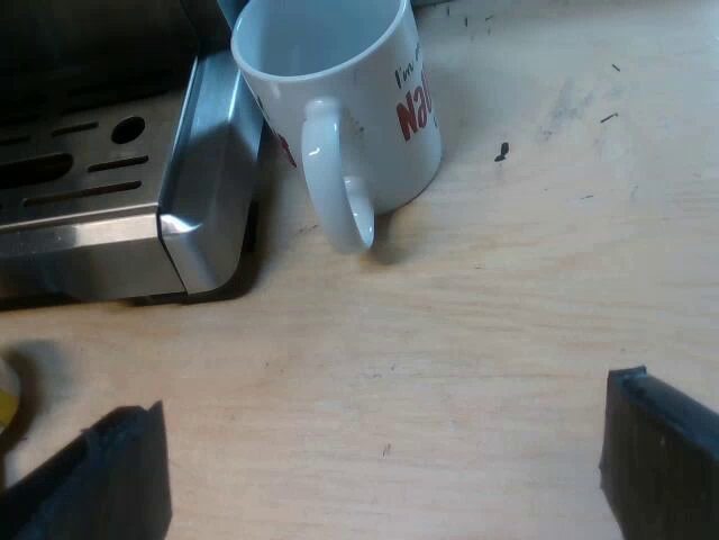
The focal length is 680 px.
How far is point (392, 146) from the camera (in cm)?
32.2
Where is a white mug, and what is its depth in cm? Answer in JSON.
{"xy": [337, 96], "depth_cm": 28.8}
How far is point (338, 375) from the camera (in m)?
0.31
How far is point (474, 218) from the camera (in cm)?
33.9
